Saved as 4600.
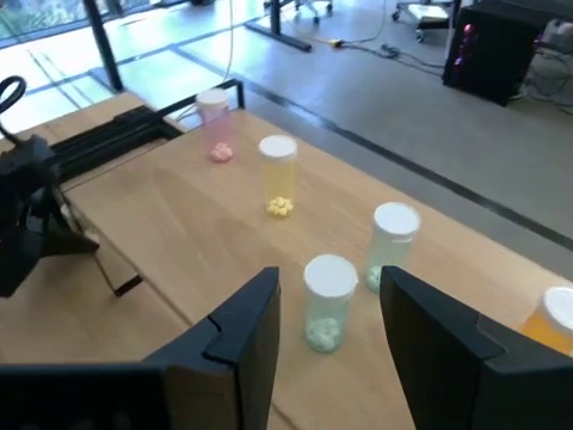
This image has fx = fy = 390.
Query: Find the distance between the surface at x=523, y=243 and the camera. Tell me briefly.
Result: About 157 centimetres.
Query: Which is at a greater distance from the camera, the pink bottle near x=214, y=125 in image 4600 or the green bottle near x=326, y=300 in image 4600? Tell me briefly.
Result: The farther one is the pink bottle.
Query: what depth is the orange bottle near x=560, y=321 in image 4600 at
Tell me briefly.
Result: It's 17 centimetres away.
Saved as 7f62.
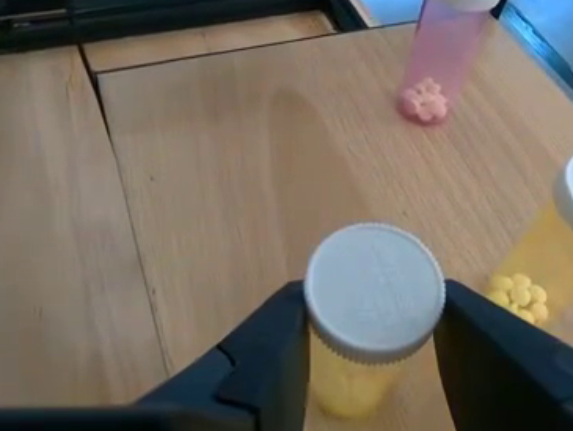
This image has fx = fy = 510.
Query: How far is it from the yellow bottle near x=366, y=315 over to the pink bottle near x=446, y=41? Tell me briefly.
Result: It comes to 13 centimetres.
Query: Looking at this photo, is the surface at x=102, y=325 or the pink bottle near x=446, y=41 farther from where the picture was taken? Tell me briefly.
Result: It's the surface at x=102, y=325.
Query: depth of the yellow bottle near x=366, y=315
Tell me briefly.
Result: The depth is 9 centimetres.
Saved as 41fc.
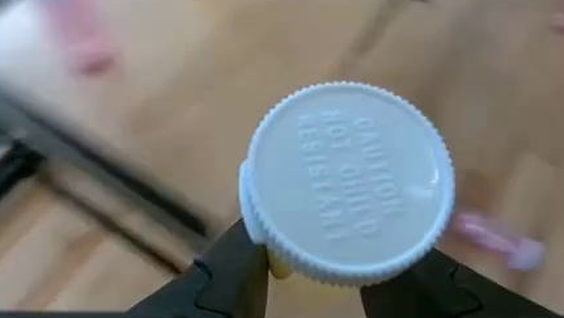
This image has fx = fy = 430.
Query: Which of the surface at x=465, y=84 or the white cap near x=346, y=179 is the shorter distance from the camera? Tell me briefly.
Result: It looks like the white cap near x=346, y=179 is nearer.
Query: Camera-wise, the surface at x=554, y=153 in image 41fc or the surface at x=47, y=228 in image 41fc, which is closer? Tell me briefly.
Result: The nearer one is the surface at x=47, y=228 in image 41fc.
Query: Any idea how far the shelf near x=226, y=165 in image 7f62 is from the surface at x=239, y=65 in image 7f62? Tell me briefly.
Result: roughly 6 centimetres
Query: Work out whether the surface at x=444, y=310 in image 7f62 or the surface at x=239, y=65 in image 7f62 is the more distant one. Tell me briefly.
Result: That would be the surface at x=239, y=65 in image 7f62.
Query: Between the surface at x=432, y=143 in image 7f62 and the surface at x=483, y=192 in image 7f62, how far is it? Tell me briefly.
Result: Straight line: 3 centimetres.
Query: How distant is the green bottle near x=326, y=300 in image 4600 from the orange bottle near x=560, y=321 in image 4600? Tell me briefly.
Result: 11 centimetres or so.
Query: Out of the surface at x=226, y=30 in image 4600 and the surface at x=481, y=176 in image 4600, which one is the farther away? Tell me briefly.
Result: Looks like the surface at x=226, y=30 in image 4600.
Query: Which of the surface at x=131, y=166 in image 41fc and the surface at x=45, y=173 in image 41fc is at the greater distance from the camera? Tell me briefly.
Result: The surface at x=45, y=173 in image 41fc is further away.
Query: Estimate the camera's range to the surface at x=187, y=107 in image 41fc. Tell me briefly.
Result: Roughly 24 centimetres.
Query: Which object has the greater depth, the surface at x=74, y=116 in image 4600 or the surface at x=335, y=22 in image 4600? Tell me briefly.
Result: The surface at x=335, y=22 in image 4600, I'd say.
